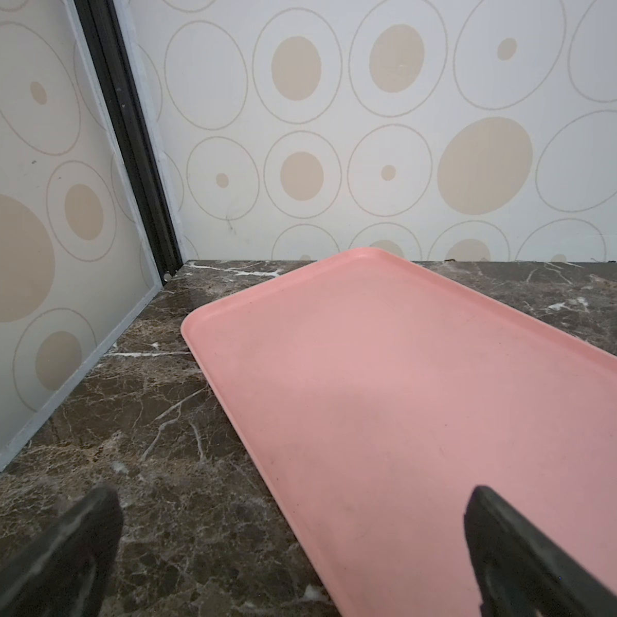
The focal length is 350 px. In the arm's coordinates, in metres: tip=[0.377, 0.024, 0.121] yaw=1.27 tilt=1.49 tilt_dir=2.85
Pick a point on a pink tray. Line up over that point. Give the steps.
Pink tray: pixel (397, 393)
Spot straight below the gripper: below the picture
Offset right in the picture ~ 0.078 m
Offset up in the picture ~ 0.144 m
Picture right, in the arm's axes = (cos(yaw), sin(yaw)) = (cos(1.27), sin(1.27)) = (0.296, 0.955)
Picture up, in the arm's axes = (-sin(yaw), cos(yaw)) = (-0.955, 0.296)
Move = offset right * picture right + offset up * picture up = 0.078 * (0.296, 0.955) + 0.144 * (-0.955, 0.296) = (-0.114, 0.117) m
Target = tip + move = (0.377, 0.024) + (-0.114, 0.117) = (0.263, 0.141) m
Length of the move = sqrt((-0.114)**2 + 0.117**2) = 0.163 m
Lined up before the move (within 0.02 m)? 0.163 >= 0.02, so no
